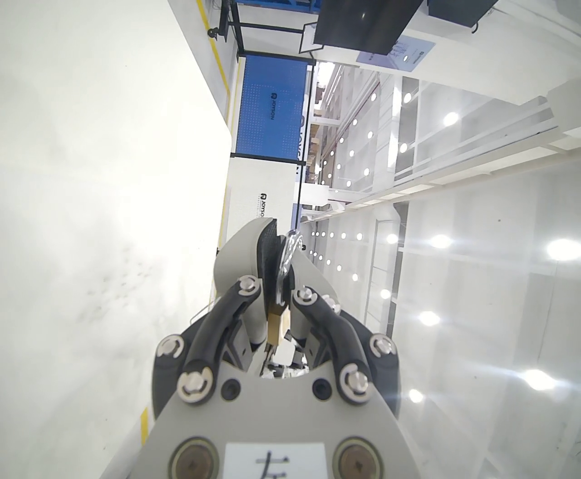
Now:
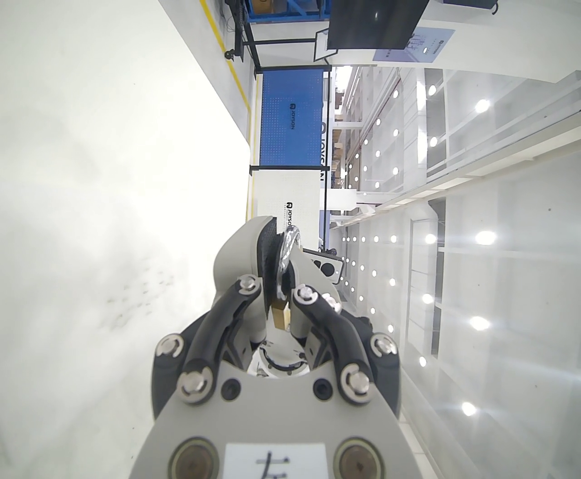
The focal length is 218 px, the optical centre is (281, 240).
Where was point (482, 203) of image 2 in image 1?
[441, 210]
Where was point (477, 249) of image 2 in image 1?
[432, 251]
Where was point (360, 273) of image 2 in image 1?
[326, 267]
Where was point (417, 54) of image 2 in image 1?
[398, 62]
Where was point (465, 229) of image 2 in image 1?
[423, 232]
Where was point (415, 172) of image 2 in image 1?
[384, 175]
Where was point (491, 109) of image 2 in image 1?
[459, 122]
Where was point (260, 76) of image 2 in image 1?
[243, 59]
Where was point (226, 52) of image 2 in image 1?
[209, 30]
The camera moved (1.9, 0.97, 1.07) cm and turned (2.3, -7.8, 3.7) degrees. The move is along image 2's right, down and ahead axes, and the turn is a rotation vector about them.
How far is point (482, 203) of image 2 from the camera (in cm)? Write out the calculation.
In image 1: (441, 210)
Lens distortion: too large to triangulate
Depth by eye ≈ 340.2 cm
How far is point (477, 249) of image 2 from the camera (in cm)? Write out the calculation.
In image 1: (432, 251)
Lens distortion: too large to triangulate
Depth by eye ≈ 347.7 cm
